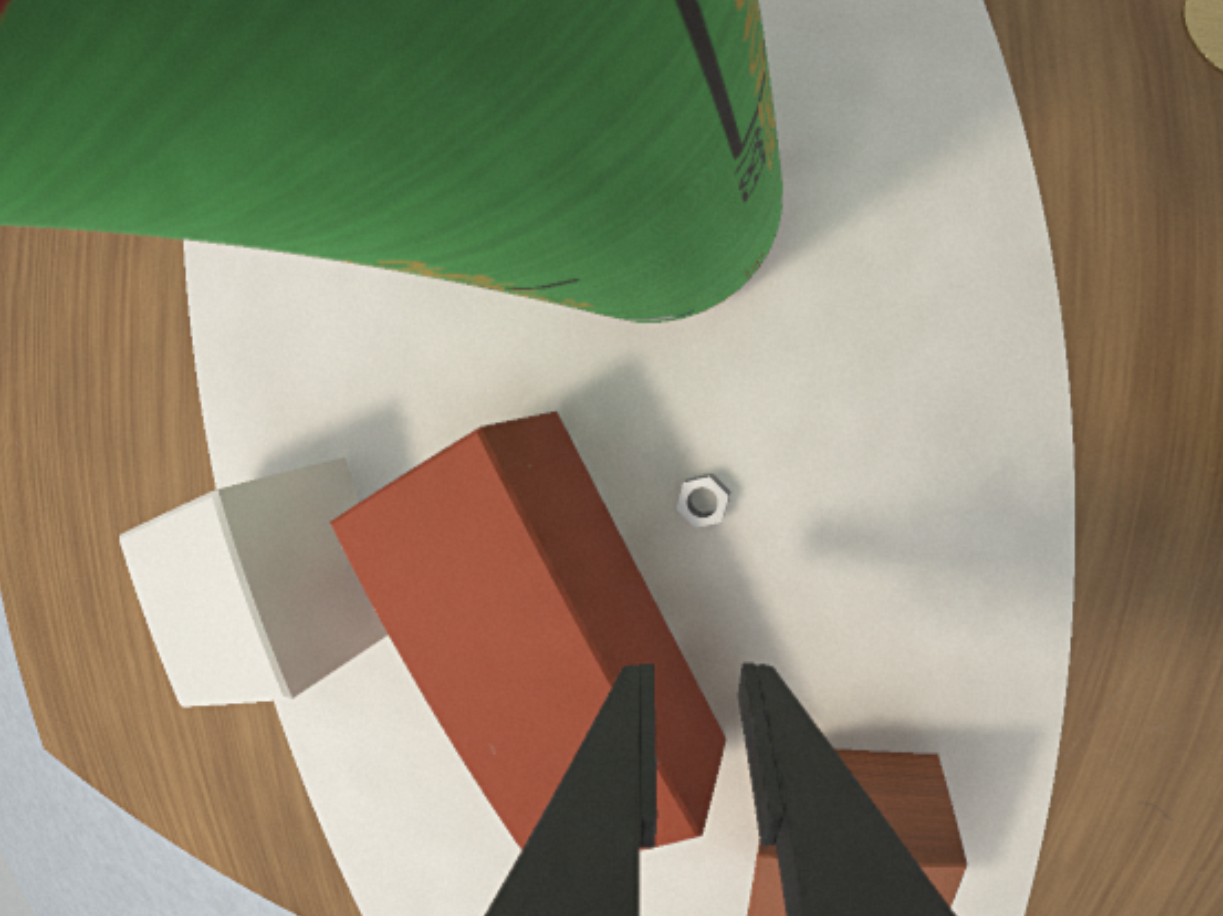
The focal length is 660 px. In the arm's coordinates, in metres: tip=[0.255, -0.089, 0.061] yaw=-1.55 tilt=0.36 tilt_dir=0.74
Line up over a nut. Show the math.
Nut: at (693, 512)
Where the gripper would land: (728, 588)
Error right in the picture ≈ -0.008 m
Error up in the picture ≈ 0.017 m
Picture right, in the arm's axes = (cos(yaw), sin(yaw)) = (cos(-1.55), sin(-1.55)) = (0.021, -1.000)
Picture up, in the arm's axes = (-sin(yaw), cos(yaw)) = (1.000, 0.021)
Move = error right × picture right + error up × picture up = -0.008 × (0.021, -1.000) + 0.017 × (1.000, 0.021) = (0.017, 0.008) m
Goal = tip + move = (0.255, -0.089) + (0.017, 0.008) = (0.272, -0.081) m
Distance to move = √(0.017² + 0.008²) = 0.019 m
Lined up before moving (within 0.02 m)? 0.019 < 0.02, so yes
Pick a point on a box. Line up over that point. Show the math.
Box: at (527, 618)
Where the gripper would land: (728, 588)
Error right in the picture ≈ -0.030 m
Error up in the picture ≈ 0.004 m
Picture right, in the arm's axes = (cos(yaw), sin(yaw)) = (cos(-1.55), sin(-1.55)) = (0.021, -1.000)
Picture up, in the arm's axes = (-sin(yaw), cos(yaw)) = (1.000, 0.021)
Move = error right × picture right + error up × picture up = -0.030 × (0.021, -1.000) + 0.004 × (1.000, 0.021) = (0.003, 0.030) m
Goal = tip + move = (0.255, -0.089) + (0.003, 0.030) = (0.258, -0.059) m
Distance to move = √(0.003² + 0.030²) = 0.030 m
Lined up before moving (within 0.02 m)? 0.030 ≥ 0.02, so no
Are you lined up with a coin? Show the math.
Coin: at (1201, 51)
Where the gripper would land: (728, 588)
Error right in the picture ≈ 0.117 m
Error up in the picture ≈ 0.133 m
Picture right, in the arm's axes = (cos(yaw), sin(yaw)) = (cos(-1.55), sin(-1.55)) = (0.021, -1.000)
Picture up, in the arm's axes = (-sin(yaw), cos(yaw)) = (1.000, 0.021)
Move = error right × picture right + error up × picture up = 0.117 × (0.021, -1.000) + 0.133 × (1.000, 0.021) = (0.135, -0.114) m
Goal = tip + move = (0.255, -0.089) + (0.135, -0.114) = (0.390, -0.203) m
Distance to move = √(0.135² + (-0.114)²) = 0.177 m
Lined up (within 0.02 m)? 0.177 ≥ 0.02, so no
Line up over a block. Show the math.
Block: at (253, 587)
Where the gripper would land: (728, 588)
Error right in the picture ≈ -0.091 m
Error up in the picture ≈ 0.005 m
Picture right, in the arm's axes = (cos(yaw), sin(yaw)) = (cos(-1.55), sin(-1.55)) = (0.021, -1.000)
Picture up, in the arm's axes = (-sin(yaw), cos(yaw)) = (1.000, 0.021)
Move = error right × picture right + error up × picture up = -0.091 × (0.021, -1.000) + 0.005 × (1.000, 0.021) = (0.003, 0.091) m
Goal = tip + move = (0.255, -0.089) + (0.003, 0.091) = (0.258, 0.002) m
Distance to move = √(0.003² + 0.091²) = 0.091 m
Lined up before moving (within 0.02 m)? 0.091 ≥ 0.02, so no
